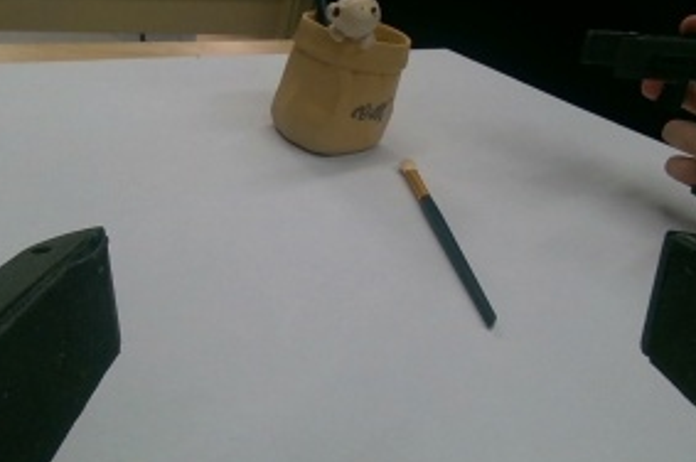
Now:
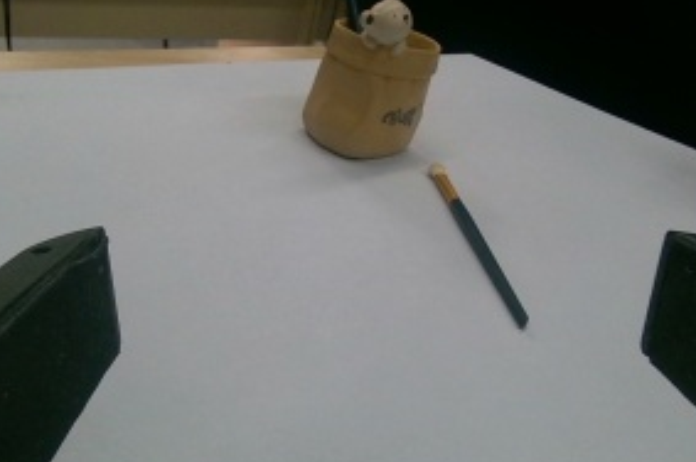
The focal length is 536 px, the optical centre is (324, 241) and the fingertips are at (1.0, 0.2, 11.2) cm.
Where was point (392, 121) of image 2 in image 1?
[361, 116]
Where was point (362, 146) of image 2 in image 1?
[332, 141]
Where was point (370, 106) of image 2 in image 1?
[339, 101]
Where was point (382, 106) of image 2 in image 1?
[351, 101]
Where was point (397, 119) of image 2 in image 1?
[366, 114]
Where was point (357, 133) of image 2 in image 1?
[326, 129]
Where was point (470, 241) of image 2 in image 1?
[440, 239]
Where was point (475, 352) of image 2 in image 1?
[443, 353]
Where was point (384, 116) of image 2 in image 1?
[354, 111]
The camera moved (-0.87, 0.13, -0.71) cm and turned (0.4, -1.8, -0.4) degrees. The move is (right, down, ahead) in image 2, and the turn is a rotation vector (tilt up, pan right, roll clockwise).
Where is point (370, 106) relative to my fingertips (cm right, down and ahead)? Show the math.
Same point in image 1: (339, 101)
Lens distortion: small
With the camera's turn undone = (339, 101) rotated by (-0.4, 1.8, 0.4) degrees = (357, 105)
Disparity in x = 357 − 370 = -13 px
Pixels from centre = 357 − 324 = 33 px
Depth = (focal length × move right − pixels from centre × move ahead) ÷ disparity = (536 × (-0.87) − 33 × (-0.71)) ÷ (-13) = (-466.32 − (-23.43)) ÷ (-13) = -442.89 ÷ (-13) = 34.1 cm
Right of the camera = (x − centre x) × depth ÷ focal length = (370 − 324) × 34.1 ÷ 536 = 2.9 cm
Down from the camera = (y − centre y) × depth ÷ focal length = (106 − 241) × 34.1 ÷ 536 = -8.6 cm
Offset = (right, down, depth) − fingertips = (2.9, -8.6, 34.1) − (1.0, 0.2, 11.2) = (1.9, -8.8, 22.9) cm
Between the fingers? no
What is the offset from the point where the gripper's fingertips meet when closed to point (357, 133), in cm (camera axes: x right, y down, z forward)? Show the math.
Same point in image 1: (326, 129)
Lens distortion: small
With the camera's turn undone = (326, 129) rotated by (-0.4, 1.8, 0.4) degrees = (344, 133)
Disparity in x = 344 − 357 = -13 px
Pixels from centre = 344 − 324 = 20 px
Depth = (focal length × move right − pixels from centre × move ahead) ÷ disparity = (536 × (-0.87) − 20 × (-0.71)) ÷ (-13) = (-466.32 − (-14.2)) ÷ (-13) = -452.12 ÷ (-13) = 34.8 cm
Right of the camera = (x − centre x) × depth ÷ focal length = (357 − 324) × 34.8 ÷ 536 = 2.1 cm
Down from the camera = (y − centre y) × depth ÷ focal length = (133 − 241) × 34.8 ÷ 536 = -7.0 cm
Offset = (right, down, depth) − fingertips = (2.1, -7.0, 34.8) − (1.0, 0.2, 11.2) = (1.1, -7.2, 23.6) cm
Between the fingers? no
